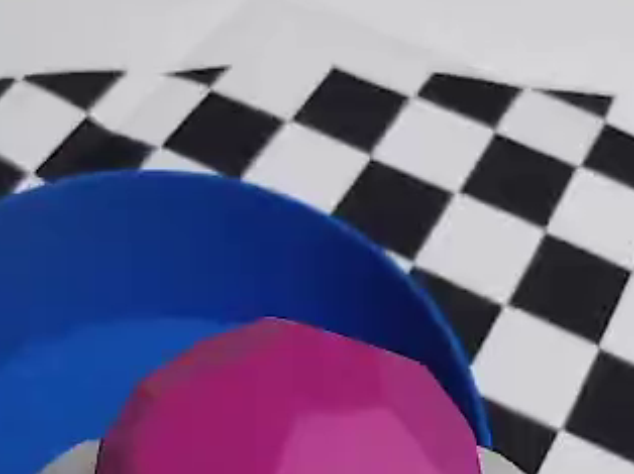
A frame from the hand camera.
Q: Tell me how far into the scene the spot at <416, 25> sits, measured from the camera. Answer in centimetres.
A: 26.5cm
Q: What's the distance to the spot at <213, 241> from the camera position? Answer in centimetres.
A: 19.0cm
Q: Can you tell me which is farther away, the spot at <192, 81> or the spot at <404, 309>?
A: The spot at <192, 81>
